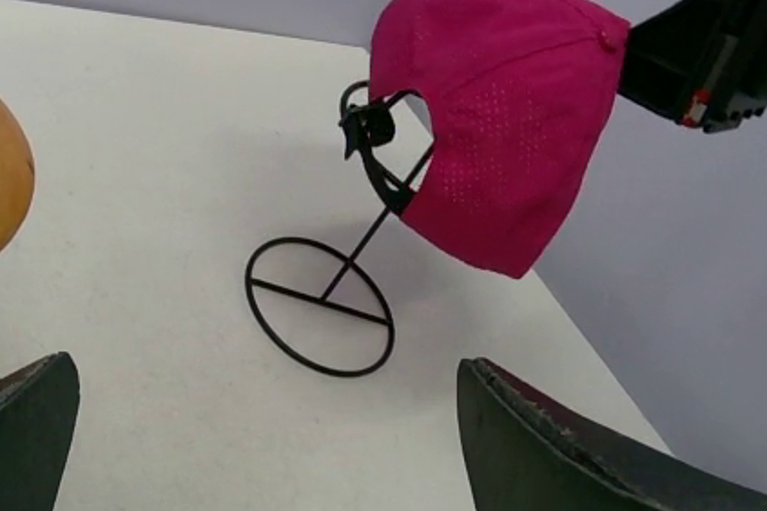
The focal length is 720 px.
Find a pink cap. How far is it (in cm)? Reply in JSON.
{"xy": [512, 60], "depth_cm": 38.8}
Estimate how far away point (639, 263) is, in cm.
80.0
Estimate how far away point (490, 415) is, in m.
0.126
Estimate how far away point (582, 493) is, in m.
0.085
